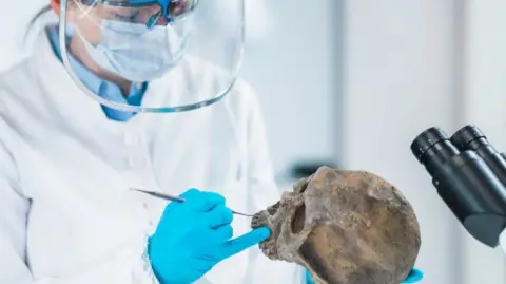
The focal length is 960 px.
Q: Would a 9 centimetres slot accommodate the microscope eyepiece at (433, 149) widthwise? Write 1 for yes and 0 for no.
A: 1
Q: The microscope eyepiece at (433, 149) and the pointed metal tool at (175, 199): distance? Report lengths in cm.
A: approximately 32 centimetres
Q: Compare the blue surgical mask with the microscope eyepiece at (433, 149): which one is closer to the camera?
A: the microscope eyepiece
